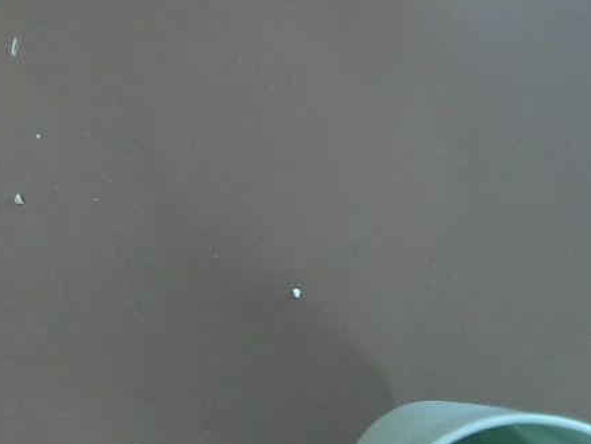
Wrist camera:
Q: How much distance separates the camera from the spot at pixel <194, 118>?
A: 24.8 cm
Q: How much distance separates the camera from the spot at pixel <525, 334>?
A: 24.4 cm
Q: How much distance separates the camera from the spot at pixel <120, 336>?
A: 24.2 cm
